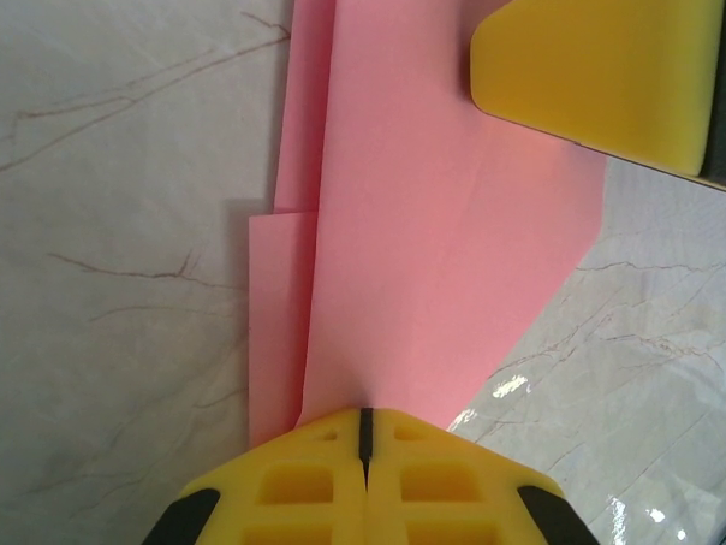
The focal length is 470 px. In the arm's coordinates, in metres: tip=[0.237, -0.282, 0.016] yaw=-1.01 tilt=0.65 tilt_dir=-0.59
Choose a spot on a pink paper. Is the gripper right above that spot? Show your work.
Pink paper: pixel (458, 214)
Spot straight below the gripper: (358, 430)
Gap right in the image: about 0.026 m
Gap up in the image: about 0.041 m
Image right, in the arm's axes = (cos(yaw), sin(yaw)) = (cos(-1.01), sin(-1.01)) = (0.532, -0.847)
Image up, in the arm's axes = (-sin(yaw), cos(yaw)) = (0.847, 0.532)
Move = gap right * image right + gap up * image up = 0.026 * (0.532, -0.847) + 0.041 * (0.847, 0.532) = (0.049, 0.000) m
Goal = tip + move = (0.237, -0.282) + (0.049, 0.000) = (0.286, -0.282) m
Distance to move = sqrt(0.049^2 + 0.000^2) = 0.049 m
Lined up (within 0.02 m)? 0.049 >= 0.02, so no
